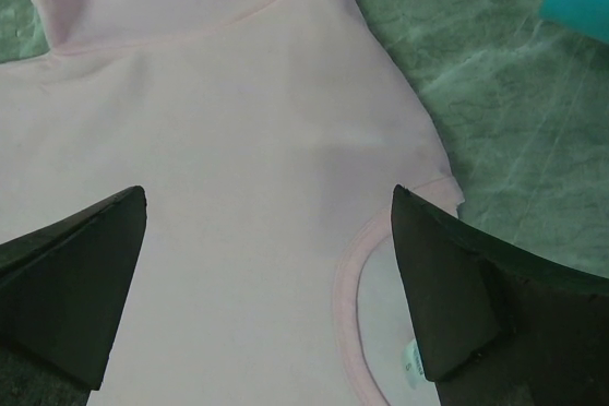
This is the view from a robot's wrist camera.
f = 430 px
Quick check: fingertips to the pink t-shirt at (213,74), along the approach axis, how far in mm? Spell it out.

one hundred twelve millimetres

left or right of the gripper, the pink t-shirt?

left

